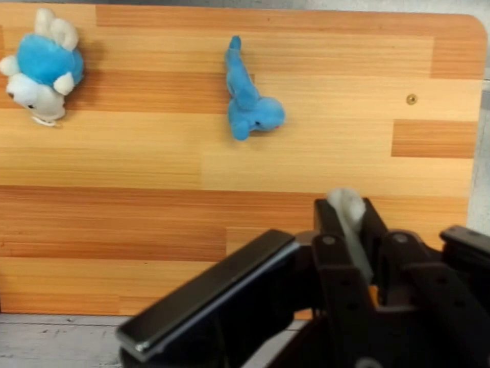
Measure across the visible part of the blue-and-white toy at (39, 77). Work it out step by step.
Actual span: about 6.6 cm
Opposite edges: (19, 104), (75, 29)
Apparent span = sqrt((75 - 19)^2 + (104 - 29)^2) = 94 px
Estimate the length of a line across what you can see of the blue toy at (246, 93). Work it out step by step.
Actual span: about 6.3 cm
Opposite edges: (228, 45), (261, 130)
Apparent span = sqrt((261 - 228)^2 + (130 - 45)^2) = 91 px
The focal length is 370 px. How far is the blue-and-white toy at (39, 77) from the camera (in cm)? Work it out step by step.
Distance from the camera = focal length * actual span / apparent span = 370 * 6.6 / 94 = 26.0 cm
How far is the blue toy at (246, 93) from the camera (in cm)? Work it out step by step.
Distance from the camera = focal length * actual span / apparent span = 370 * 6.3 / 91 = 25.6 cm
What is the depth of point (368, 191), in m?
0.315
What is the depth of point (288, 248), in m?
0.119
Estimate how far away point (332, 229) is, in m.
0.138
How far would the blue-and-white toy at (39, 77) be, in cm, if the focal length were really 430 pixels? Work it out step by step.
Distance from the camera = focal length * actual span / apparent span = 430 * 6.6 / 94 = 30.2 cm
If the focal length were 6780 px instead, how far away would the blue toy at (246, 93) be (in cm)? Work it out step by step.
Distance from the camera = focal length * actual span / apparent span = 6780 * 6.3 / 91 = 469.4 cm
